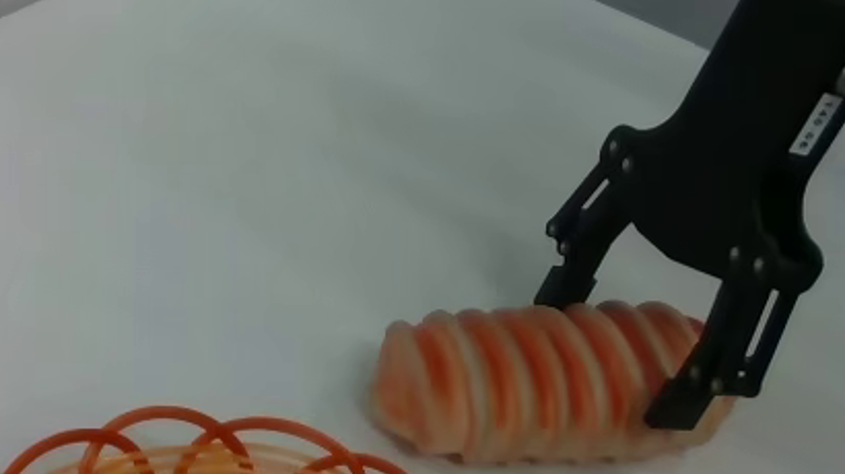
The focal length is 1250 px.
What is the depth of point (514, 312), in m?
0.424
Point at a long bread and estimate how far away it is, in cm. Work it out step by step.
Location: (526, 382)
Edge pixels: (369, 397), (665, 379)
Apparent size = √((665 - 369)² + (397 - 379)²) = 297 px
Actual size ≈ 9.9 cm
Distance = focal length · actual size / apparent size = 1250 · 9.9 / 297 = 41.7 cm
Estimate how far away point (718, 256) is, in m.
0.383
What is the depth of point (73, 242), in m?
0.462
